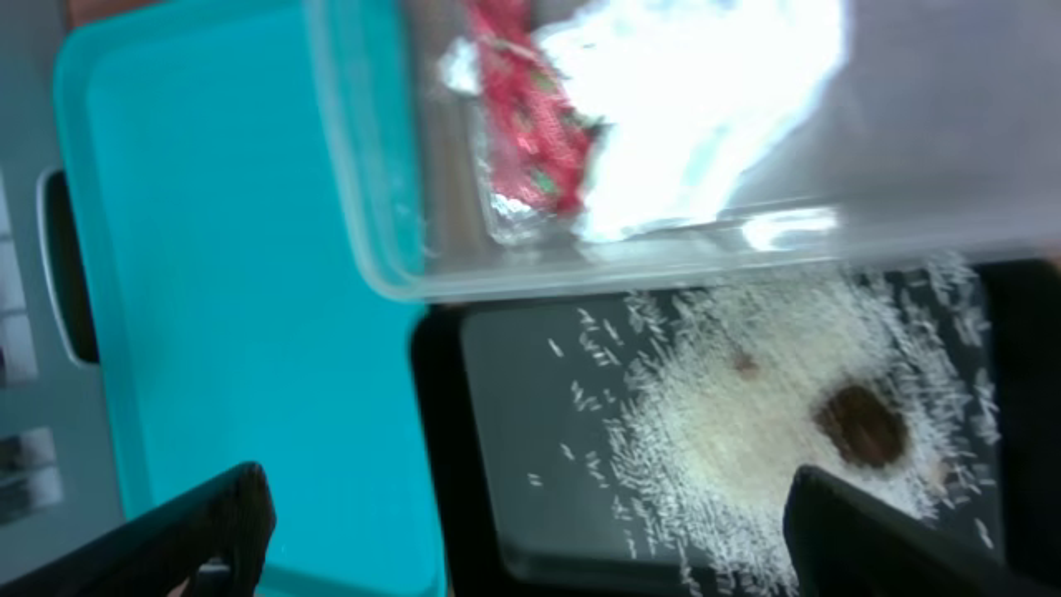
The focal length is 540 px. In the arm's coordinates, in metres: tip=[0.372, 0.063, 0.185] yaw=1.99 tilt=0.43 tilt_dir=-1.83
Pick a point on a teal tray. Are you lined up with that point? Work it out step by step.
Teal tray: at (252, 339)
Spot straight below the gripper: (655, 310)
Error right in the image ≈ -0.274 m
Error up in the image ≈ -0.040 m
Image right, in the arm's axes = (cos(yaw), sin(yaw)) = (cos(1.99), sin(1.99)) = (-0.407, 0.913)
Image up, in the arm's axes = (-sin(yaw), cos(yaw)) = (-0.913, -0.407)
Move = error right × image right + error up × image up = -0.274 × (-0.407, 0.913) + (-0.040) × (-0.913, -0.407) = (0.148, -0.234) m
New position = tip + move = (0.372, 0.063) + (0.148, -0.234) = (0.520, -0.171) m
Length of the move = √(0.148² + (-0.234)²) = 0.277 m
Lined up (within 0.02 m)? 0.277 ≥ 0.02, so no
